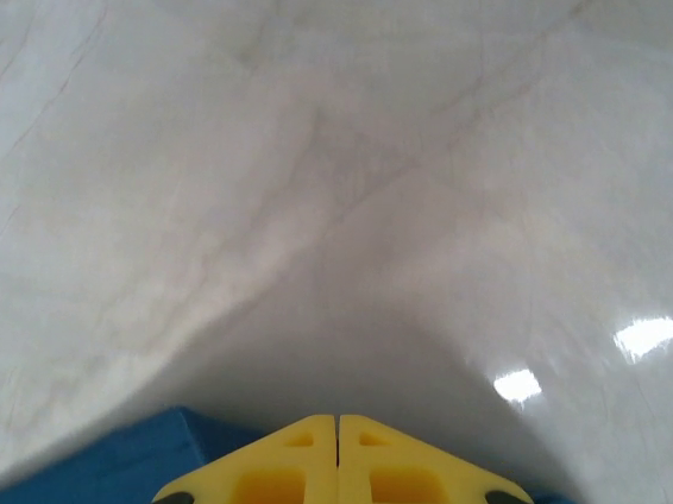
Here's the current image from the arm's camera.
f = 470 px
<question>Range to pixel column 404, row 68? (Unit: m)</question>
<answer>0.106 m</answer>
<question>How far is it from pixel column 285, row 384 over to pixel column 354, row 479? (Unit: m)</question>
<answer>0.072 m</answer>
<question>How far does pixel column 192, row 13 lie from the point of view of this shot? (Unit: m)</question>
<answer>0.110 m</answer>
